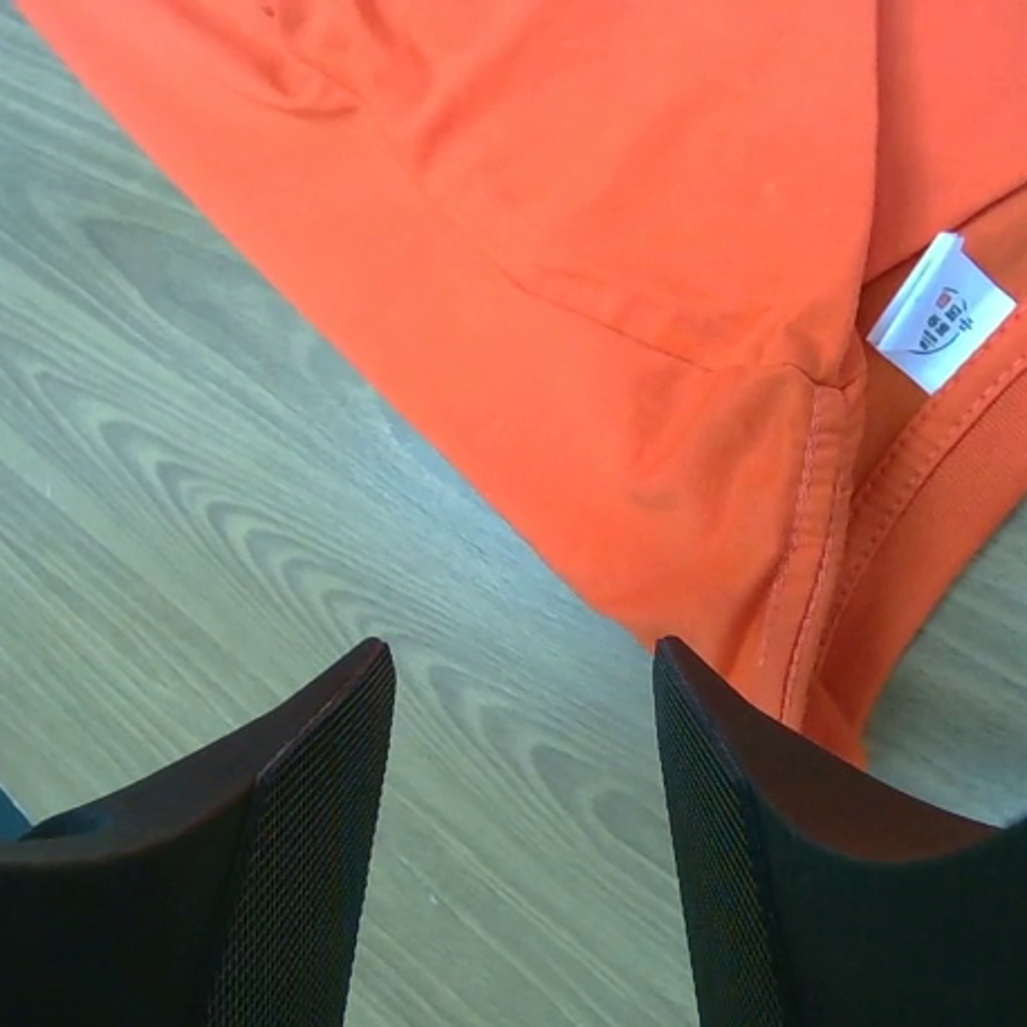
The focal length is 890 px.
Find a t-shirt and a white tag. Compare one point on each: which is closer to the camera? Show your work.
T-shirt: pixel (608, 236), depth: about 22.9 cm
White tag: pixel (947, 303), depth: about 19.3 cm
Comparison: 19.3 < 22.9
Closer: white tag
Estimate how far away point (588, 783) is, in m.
0.25
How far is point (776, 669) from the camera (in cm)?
20.1
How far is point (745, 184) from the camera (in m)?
0.21
